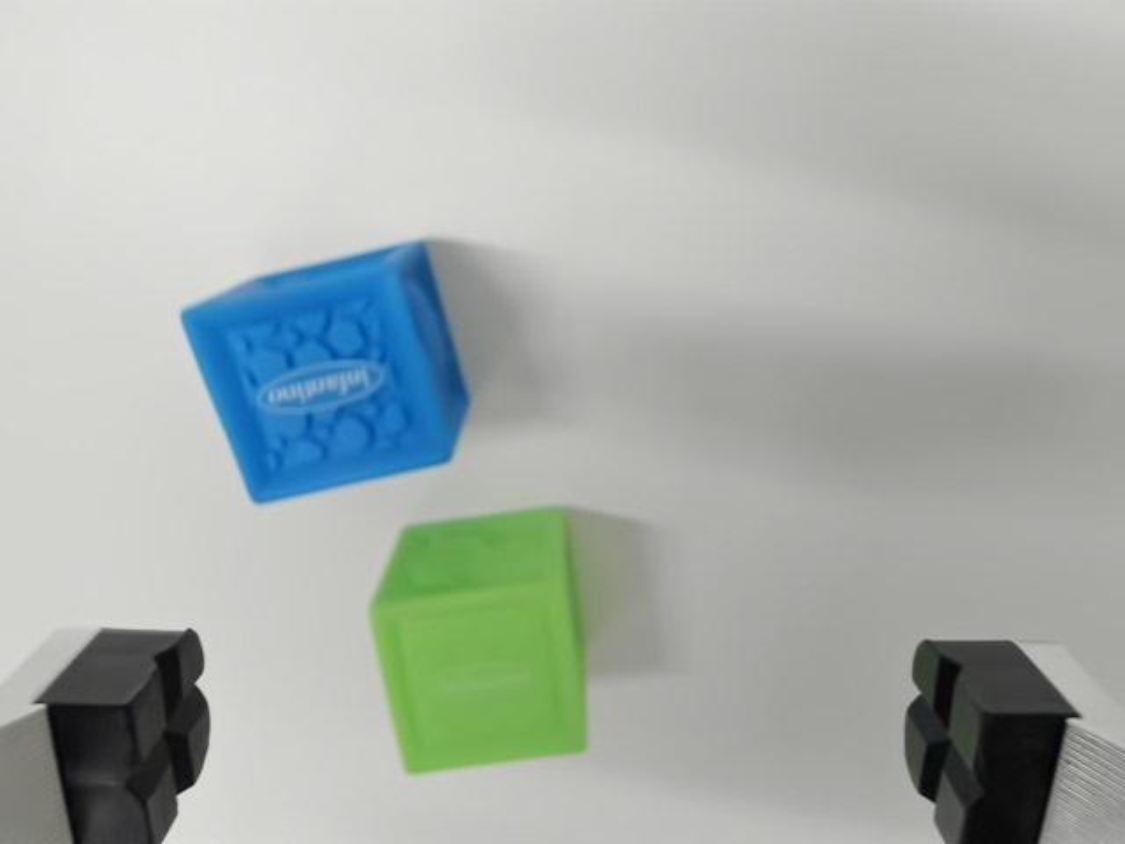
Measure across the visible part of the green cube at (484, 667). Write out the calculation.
Physical size ≈ 7.5 cm
Endpoints: (464, 519), (497, 762)
Apparent size = √((497 − 464)² + (762 − 519)²) = 245 px
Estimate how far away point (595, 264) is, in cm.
26.7
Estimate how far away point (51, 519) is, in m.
0.290
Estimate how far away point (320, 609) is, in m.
0.301
